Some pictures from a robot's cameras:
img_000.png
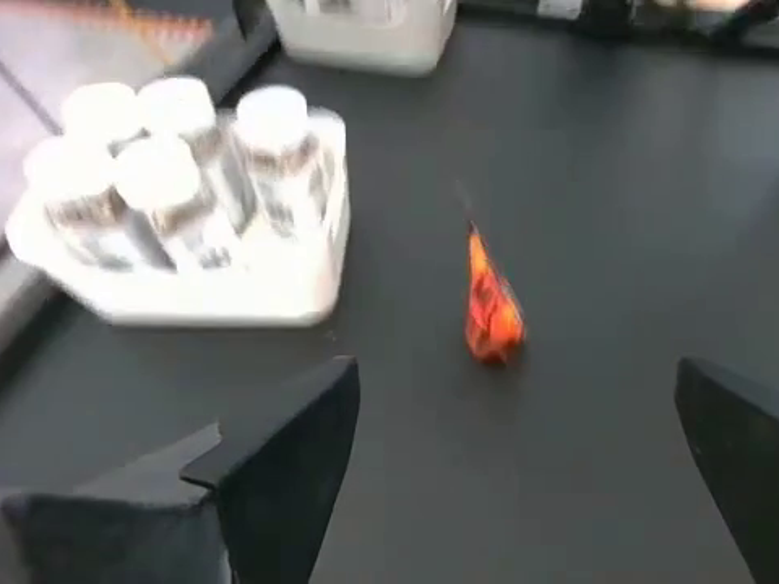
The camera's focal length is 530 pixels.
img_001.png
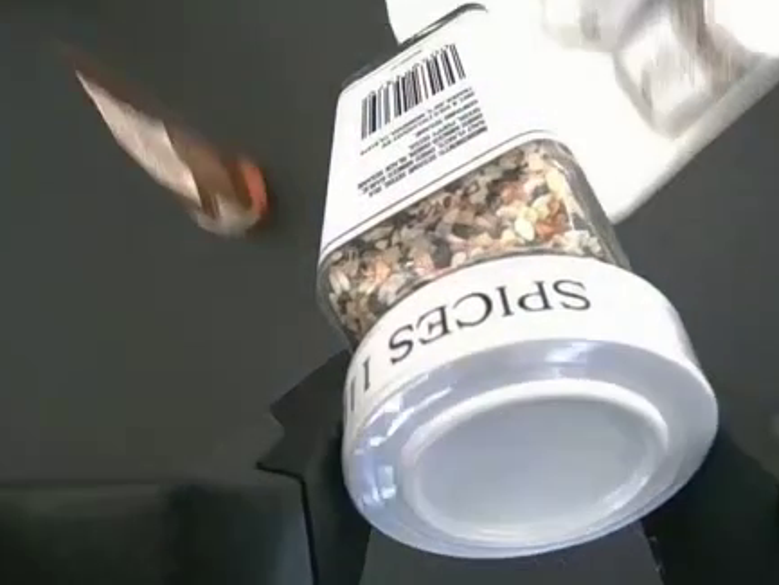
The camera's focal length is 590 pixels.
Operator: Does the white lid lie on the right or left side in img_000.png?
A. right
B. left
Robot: B. left
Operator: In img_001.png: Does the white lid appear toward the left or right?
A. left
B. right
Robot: B. right
